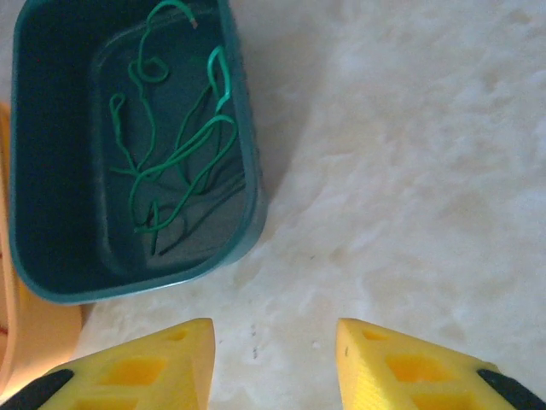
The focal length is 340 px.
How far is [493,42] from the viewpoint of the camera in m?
0.22

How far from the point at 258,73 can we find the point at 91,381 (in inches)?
9.55

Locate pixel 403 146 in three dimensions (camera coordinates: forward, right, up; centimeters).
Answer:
(22.0, 8.5, 4.1)

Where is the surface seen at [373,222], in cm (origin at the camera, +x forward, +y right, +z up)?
(21.6, 6.4, -0.9)

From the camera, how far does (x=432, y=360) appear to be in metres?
0.07

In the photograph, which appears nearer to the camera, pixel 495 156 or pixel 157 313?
pixel 495 156

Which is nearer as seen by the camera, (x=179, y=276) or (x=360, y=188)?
(x=179, y=276)

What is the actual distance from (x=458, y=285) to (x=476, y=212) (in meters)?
0.04

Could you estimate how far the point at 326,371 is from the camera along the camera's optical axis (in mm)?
206

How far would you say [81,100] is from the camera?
0.914ft

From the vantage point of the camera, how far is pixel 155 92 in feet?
0.91

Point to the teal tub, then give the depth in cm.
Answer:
(247, 184), 17.5 cm

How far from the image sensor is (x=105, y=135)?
11.02 inches

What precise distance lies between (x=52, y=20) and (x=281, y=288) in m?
0.27

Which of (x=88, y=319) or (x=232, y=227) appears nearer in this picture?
(x=232, y=227)

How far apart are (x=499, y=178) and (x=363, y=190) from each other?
0.08 meters

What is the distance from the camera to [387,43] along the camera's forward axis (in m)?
0.24

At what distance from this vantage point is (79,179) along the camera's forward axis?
0.859ft
